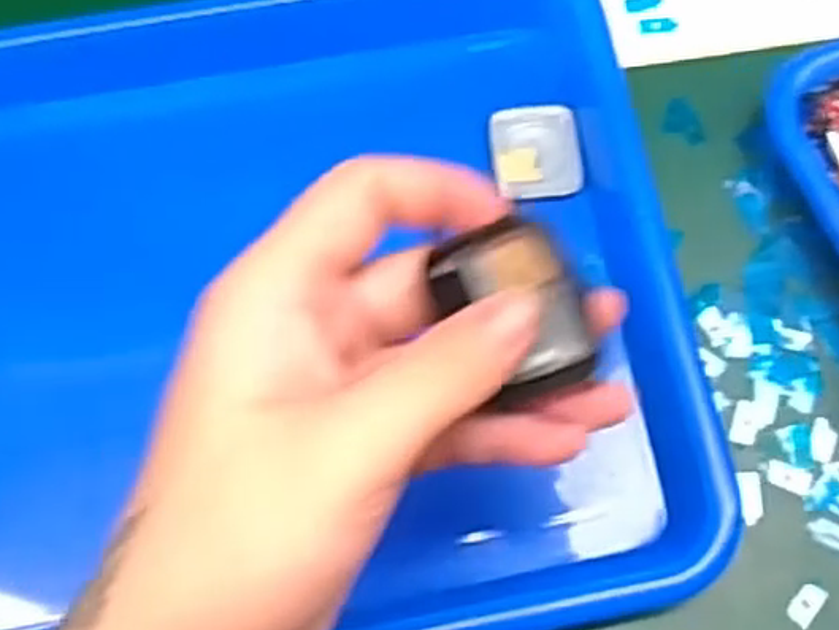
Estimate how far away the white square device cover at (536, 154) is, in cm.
39.9
